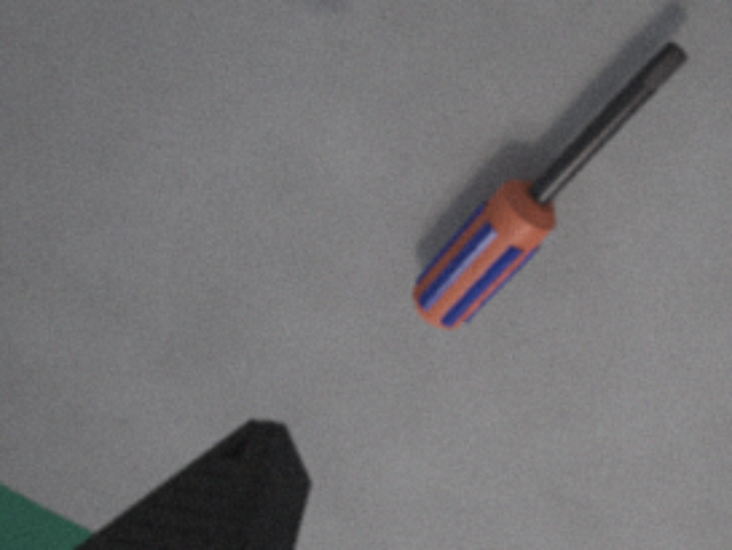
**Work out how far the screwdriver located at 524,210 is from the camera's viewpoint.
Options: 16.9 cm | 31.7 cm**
16.9 cm

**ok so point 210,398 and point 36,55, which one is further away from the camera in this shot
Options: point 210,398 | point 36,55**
point 210,398

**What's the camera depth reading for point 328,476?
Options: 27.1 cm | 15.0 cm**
27.1 cm

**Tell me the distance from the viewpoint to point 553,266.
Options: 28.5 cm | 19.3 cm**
19.3 cm

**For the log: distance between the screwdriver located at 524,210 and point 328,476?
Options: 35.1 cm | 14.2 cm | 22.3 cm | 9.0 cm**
14.2 cm

